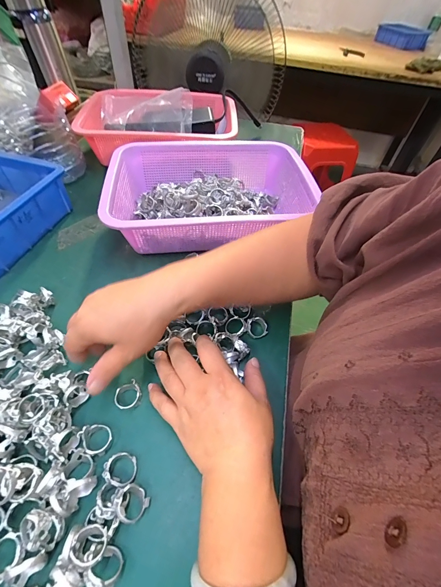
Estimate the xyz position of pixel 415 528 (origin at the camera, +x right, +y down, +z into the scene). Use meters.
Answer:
(0.089, 0.107, 0.124)

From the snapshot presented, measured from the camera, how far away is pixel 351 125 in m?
1.836

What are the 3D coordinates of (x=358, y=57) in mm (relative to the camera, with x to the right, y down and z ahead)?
(656, -1120, 1292)

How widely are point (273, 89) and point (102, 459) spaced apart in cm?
91.9

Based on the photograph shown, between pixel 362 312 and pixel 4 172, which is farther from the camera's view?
pixel 4 172

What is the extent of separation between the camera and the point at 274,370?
308 mm

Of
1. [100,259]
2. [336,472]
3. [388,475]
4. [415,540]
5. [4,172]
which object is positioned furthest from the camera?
[4,172]

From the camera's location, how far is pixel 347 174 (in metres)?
1.405

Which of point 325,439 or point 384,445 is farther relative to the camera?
point 325,439

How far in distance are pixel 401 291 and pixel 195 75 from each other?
74.5 centimetres

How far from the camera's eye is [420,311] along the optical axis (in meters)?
0.170

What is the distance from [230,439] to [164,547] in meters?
0.101

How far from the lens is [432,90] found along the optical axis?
1190 millimetres

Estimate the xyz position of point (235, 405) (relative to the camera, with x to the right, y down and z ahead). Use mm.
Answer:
(12, 92, 225)

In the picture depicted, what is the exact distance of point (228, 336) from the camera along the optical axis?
32.2cm

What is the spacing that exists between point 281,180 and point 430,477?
0.475 metres

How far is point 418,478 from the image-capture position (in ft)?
0.460

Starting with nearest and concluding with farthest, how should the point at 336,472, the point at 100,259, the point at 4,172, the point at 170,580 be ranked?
the point at 336,472 → the point at 170,580 → the point at 100,259 → the point at 4,172

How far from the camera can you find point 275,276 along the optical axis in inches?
10.67

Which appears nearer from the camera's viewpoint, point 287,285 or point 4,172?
point 287,285

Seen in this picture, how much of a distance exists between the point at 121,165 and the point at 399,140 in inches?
89.68

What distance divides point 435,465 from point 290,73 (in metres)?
1.532

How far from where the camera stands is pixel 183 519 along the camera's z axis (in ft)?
0.737
